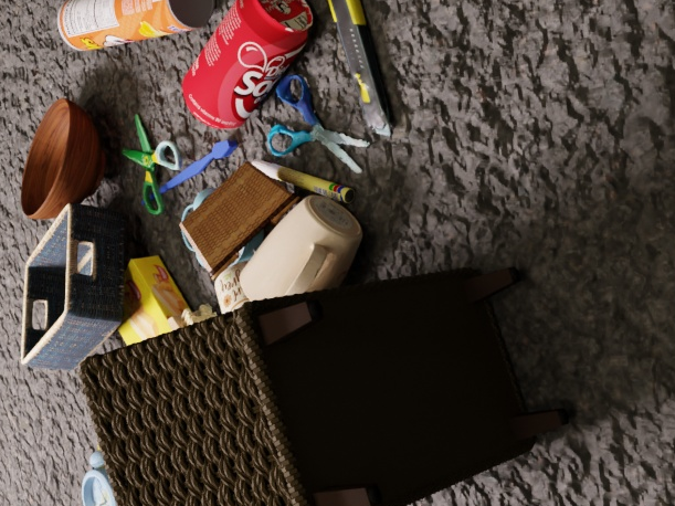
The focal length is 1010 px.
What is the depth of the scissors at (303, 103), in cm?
94.6
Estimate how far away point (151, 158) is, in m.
1.139
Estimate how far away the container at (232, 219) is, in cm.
96.8
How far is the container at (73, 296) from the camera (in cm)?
121.6
